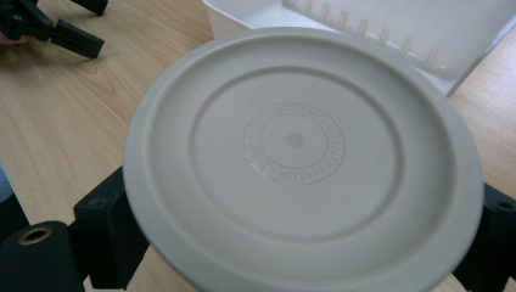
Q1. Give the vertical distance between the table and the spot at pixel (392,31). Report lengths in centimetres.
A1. 2.1 centimeters

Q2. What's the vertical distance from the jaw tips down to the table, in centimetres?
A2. 7.1 centimeters

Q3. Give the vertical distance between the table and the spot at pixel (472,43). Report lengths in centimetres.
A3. 3.6 centimeters

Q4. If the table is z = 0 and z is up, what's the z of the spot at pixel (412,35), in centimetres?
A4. 2.4 centimeters

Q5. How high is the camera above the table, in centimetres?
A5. 16.5 centimeters

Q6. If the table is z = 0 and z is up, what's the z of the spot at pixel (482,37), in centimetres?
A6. 4.2 centimeters

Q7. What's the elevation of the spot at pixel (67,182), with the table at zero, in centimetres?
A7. 0.0 centimeters

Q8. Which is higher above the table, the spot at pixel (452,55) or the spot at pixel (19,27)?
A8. the spot at pixel (19,27)

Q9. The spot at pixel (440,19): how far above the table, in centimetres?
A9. 4.4 centimeters

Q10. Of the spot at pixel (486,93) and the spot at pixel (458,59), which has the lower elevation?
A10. the spot at pixel (486,93)

